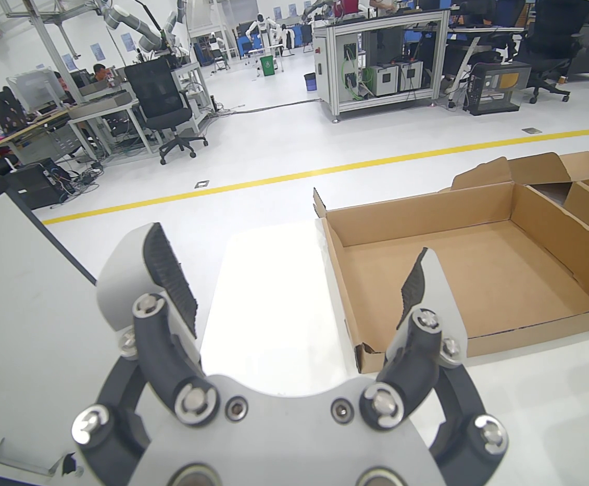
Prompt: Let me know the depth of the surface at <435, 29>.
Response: Depth: 2492 mm.

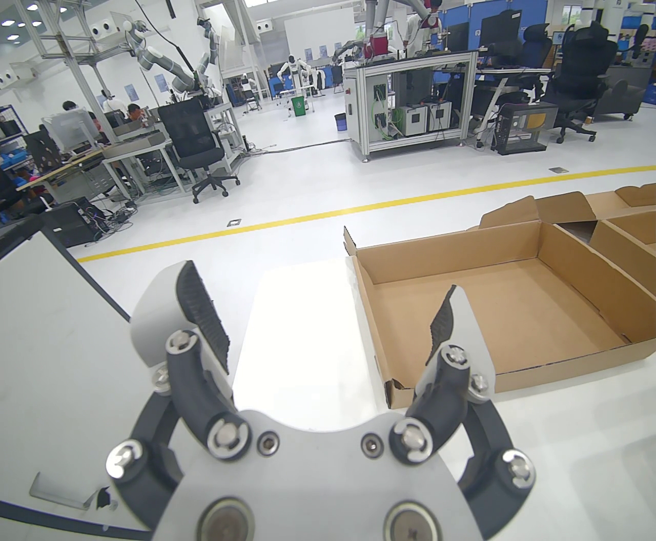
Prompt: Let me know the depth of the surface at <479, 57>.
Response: Depth: 2473 mm.

